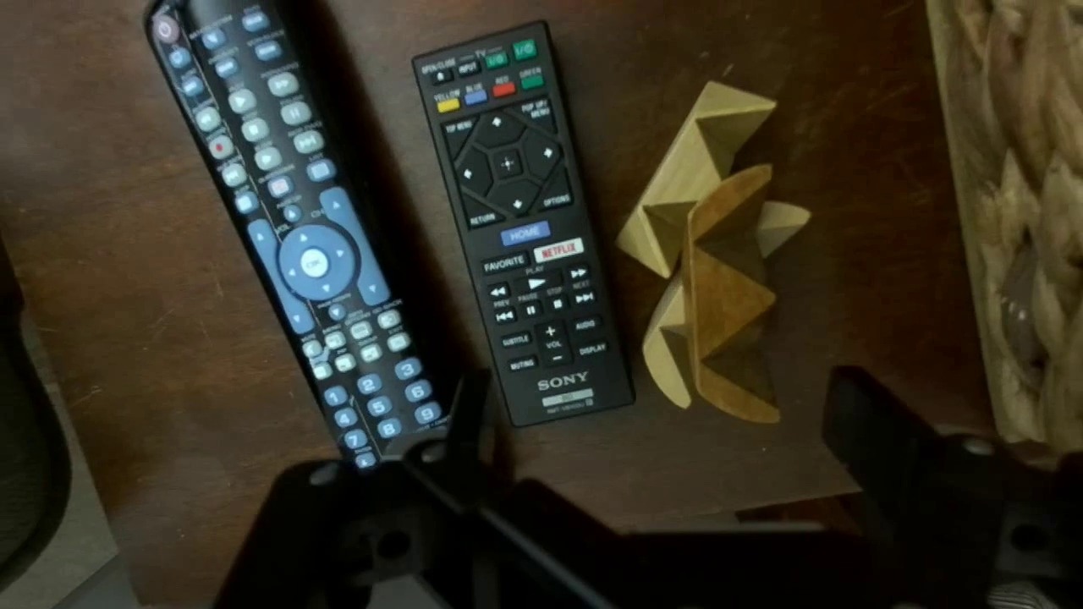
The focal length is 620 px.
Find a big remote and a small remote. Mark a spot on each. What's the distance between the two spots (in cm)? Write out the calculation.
Big remote: at (314, 263), depth ≈ 20.3 cm
Small remote: at (523, 227), depth ≈ 20.4 cm
Difference across the image ≈ 6.9 cm
Depth difference = 20.4 − 20.3 = 0.1 cm
Total distance = √(difference across the image² + depth difference²) = √(6.9² + 0.1²) = 6.9 cm
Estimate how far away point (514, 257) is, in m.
0.206
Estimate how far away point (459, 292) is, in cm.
23.2
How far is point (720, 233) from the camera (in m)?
0.179
